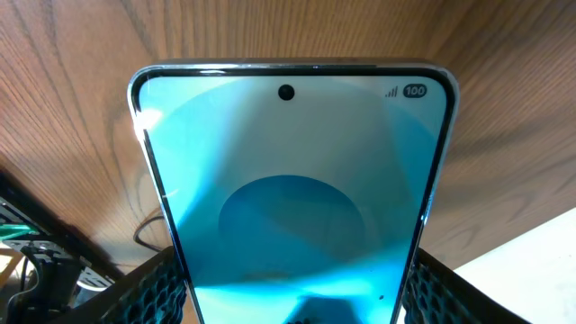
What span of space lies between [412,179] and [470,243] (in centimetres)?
55.7

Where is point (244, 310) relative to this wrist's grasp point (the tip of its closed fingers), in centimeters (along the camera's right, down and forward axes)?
(-1.6, 2.0, 0.9)

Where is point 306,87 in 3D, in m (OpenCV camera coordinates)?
(0.003, -0.016, 0.062)

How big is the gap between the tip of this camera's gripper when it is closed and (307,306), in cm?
1.7

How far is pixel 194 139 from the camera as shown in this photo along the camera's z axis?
7.0 centimetres

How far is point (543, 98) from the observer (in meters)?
0.246

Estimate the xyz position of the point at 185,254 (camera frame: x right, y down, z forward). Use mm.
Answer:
(-32, 28, 90)

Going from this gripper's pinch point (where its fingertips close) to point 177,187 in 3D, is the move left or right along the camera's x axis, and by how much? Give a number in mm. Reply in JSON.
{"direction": "left", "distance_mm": 29}

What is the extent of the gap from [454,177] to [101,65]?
1.199 feet

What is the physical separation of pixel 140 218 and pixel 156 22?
0.310 m

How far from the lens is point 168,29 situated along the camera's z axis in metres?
0.191

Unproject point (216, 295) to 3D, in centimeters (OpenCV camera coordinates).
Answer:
(-2.6, 4.6, 10.1)

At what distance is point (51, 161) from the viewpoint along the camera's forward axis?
305 millimetres

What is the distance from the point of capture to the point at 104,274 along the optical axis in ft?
1.846

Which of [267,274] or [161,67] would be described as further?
[267,274]

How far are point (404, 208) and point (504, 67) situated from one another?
0.212 m

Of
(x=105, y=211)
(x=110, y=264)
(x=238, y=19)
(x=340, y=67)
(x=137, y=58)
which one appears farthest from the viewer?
(x=110, y=264)

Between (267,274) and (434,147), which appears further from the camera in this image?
(267,274)

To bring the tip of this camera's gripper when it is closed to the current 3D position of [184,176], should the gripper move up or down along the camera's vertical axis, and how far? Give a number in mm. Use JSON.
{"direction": "up", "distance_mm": 30}

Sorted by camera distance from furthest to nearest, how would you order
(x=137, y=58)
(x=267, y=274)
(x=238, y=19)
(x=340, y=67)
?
1. (x=137, y=58)
2. (x=238, y=19)
3. (x=267, y=274)
4. (x=340, y=67)

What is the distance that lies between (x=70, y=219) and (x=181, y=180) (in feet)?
1.463

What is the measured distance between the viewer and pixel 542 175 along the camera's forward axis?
1.120 ft

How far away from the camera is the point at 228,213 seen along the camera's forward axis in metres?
0.081

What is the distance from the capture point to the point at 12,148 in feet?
0.940

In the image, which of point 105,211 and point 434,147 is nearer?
point 434,147

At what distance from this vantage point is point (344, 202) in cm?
7.7

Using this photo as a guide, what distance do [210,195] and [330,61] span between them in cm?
4.6
